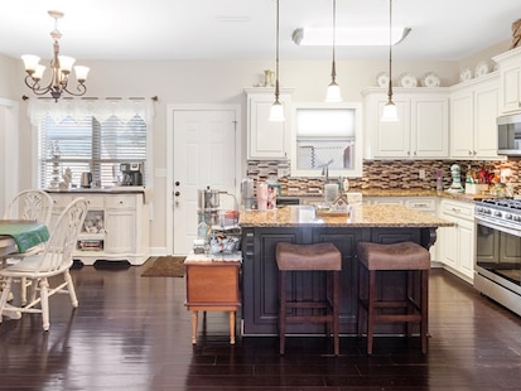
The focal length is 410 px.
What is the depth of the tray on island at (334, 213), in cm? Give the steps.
Edge pixels: (316, 213), (349, 213)
Physical size ≈ 25.1 cm
Apparent size = 349 - 316 = 33 px
Distance = focal length × physical size / apparent size = 410 × 25.1 / 33 = 311.8 cm
